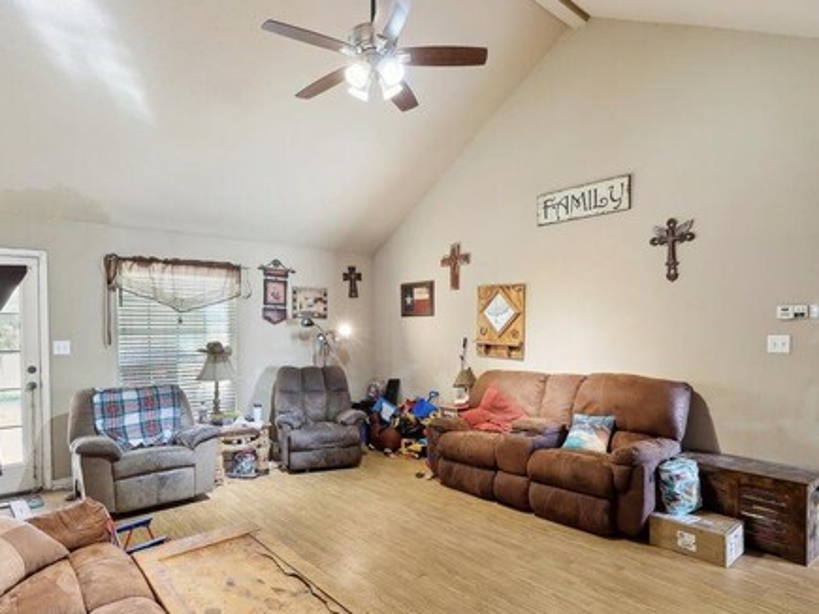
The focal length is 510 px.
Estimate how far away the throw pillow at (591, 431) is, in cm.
381.6
